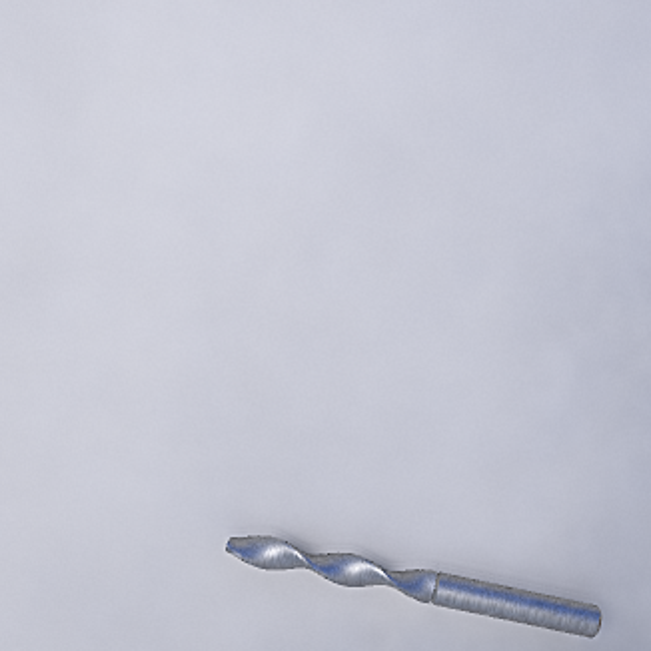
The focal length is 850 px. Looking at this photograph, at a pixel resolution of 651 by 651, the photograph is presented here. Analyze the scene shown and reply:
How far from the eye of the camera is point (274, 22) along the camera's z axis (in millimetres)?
239

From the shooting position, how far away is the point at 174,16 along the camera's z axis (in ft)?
0.792

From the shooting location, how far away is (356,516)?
0.253 meters

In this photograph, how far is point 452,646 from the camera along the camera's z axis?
10.05 inches

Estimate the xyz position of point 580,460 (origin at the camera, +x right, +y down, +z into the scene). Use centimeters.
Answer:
(7.6, 4.0, 24.4)

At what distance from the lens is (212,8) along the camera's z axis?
0.787 ft

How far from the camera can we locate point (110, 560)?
0.864ft

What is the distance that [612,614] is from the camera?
0.815 ft

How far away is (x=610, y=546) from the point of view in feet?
0.807

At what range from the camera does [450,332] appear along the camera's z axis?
0.799 feet
